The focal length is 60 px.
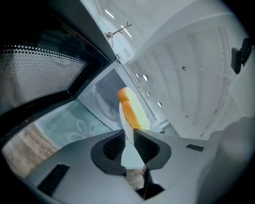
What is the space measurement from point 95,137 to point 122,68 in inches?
8.06

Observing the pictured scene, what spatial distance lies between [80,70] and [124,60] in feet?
16.449

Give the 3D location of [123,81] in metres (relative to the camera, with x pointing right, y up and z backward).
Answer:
(-0.018, 0.076, -0.220)

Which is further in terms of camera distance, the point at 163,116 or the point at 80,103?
the point at 163,116

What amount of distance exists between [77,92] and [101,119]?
169 millimetres

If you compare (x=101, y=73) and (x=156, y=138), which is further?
(x=101, y=73)

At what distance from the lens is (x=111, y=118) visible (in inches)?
12.35

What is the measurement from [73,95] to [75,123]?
0.341 ft

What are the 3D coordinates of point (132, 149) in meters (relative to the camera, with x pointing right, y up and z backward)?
(0.032, -0.359, -0.378)

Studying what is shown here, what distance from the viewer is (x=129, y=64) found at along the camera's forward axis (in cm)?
502.8

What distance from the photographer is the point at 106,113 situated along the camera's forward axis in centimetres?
29.6

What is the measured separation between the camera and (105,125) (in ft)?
1.022

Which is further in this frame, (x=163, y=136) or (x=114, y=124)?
(x=114, y=124)

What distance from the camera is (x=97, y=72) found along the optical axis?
161 millimetres

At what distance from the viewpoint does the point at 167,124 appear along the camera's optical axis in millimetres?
5070

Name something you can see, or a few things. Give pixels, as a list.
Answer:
- plate (127,127)
- food (128,105)

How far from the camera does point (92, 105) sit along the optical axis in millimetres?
251

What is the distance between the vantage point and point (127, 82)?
0.215 metres
